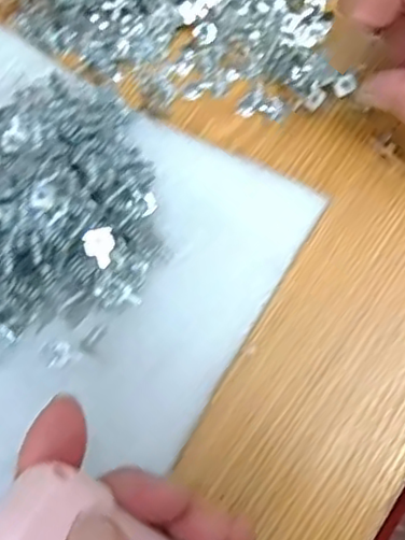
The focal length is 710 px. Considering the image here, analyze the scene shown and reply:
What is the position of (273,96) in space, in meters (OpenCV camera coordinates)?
(0.033, -0.081, 0.327)

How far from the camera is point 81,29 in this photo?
33.3 cm

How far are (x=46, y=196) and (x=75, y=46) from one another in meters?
0.099

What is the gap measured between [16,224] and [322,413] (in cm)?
14.1

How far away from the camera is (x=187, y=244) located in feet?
0.967

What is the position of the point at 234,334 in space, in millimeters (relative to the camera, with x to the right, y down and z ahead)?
(13, 26, 288)

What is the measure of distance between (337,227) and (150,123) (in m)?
0.094

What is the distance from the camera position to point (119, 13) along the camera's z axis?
1.092 feet

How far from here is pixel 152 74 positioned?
13.07 inches

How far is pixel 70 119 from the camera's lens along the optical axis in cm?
29.8

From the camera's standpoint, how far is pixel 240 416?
27.8cm

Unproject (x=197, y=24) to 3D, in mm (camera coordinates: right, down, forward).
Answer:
(-2, -116, 333)

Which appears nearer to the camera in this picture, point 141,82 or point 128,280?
point 128,280

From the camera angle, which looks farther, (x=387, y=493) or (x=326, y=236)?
(x=326, y=236)

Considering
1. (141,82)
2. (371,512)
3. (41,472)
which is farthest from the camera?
(141,82)

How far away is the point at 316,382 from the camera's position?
284mm

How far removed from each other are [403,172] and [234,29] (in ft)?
0.343

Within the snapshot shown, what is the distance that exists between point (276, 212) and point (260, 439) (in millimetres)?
94

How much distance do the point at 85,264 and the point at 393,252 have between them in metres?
0.129

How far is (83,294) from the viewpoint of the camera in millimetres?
284

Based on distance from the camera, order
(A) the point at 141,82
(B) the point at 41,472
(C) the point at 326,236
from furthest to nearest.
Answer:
(A) the point at 141,82
(C) the point at 326,236
(B) the point at 41,472

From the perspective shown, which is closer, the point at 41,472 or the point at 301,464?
the point at 41,472

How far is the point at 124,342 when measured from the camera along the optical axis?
283 mm
